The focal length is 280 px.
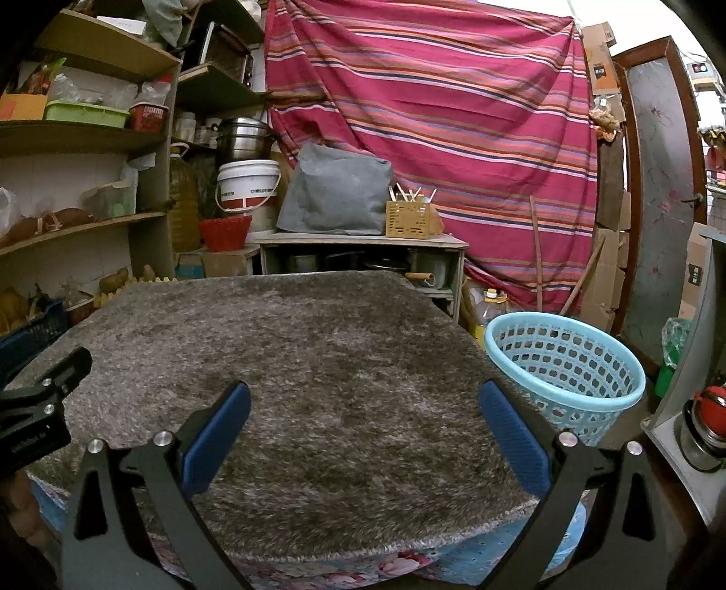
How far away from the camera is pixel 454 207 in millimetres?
1249

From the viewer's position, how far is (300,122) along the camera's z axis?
1.180 meters

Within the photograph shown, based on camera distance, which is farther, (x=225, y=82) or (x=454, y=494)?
(x=225, y=82)

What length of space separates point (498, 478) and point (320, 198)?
104.2 centimetres

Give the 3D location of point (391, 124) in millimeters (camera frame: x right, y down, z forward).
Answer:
(129, -812, 1126)

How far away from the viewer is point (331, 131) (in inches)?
45.11

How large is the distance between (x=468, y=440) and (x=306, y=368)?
17.9 cm

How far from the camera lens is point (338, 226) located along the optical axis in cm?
104.2

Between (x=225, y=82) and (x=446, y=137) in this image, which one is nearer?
(x=225, y=82)

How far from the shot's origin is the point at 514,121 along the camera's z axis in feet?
3.547

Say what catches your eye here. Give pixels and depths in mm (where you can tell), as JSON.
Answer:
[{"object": "flowered cloth", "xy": [399, 560]}, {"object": "rug", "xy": [326, 363], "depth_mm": 297}, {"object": "basket", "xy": [565, 367], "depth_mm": 386}]

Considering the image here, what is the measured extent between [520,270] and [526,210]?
0.326m

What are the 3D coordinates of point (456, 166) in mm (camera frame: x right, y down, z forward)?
(439, -626, 1181)

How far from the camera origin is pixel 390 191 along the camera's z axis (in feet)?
3.243

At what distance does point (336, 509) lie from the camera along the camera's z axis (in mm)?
135

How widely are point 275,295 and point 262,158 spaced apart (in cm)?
90.8

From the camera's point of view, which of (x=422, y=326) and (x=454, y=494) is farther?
(x=422, y=326)

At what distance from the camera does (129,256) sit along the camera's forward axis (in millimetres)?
863
